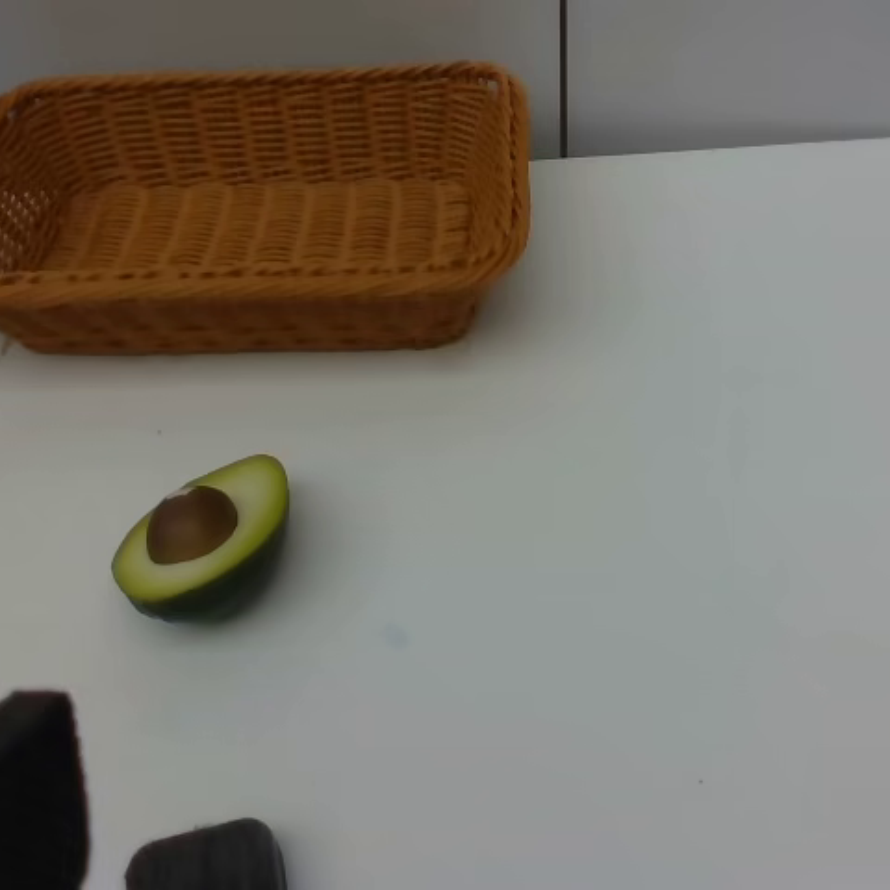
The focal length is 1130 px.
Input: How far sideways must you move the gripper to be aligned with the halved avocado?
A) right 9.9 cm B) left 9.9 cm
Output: B)
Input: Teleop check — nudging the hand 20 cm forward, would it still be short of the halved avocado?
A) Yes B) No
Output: A)
